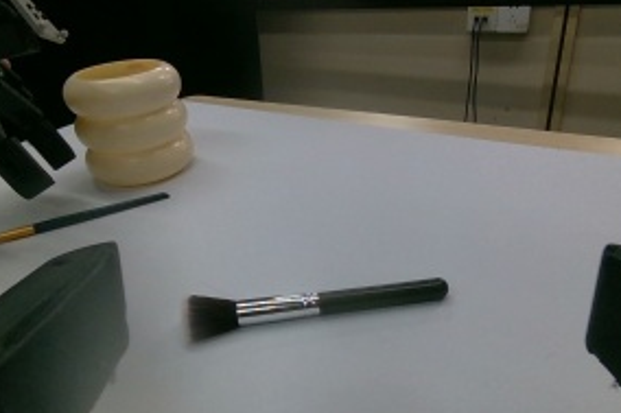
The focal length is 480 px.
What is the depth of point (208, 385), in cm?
23.3
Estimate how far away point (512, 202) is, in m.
0.362
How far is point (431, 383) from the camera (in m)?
0.223
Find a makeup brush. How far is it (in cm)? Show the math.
Position in the image: (217, 315)
Edges: (188, 318), (437, 300)
Size in the image = sqrt((437 - 188)^2 + (318 - 300)^2) = 250 px
Physical size ≈ 14.0 cm
Depth = focal length * physical size / size in the image = 480 * 14.0 / 250 = 26.9 cm
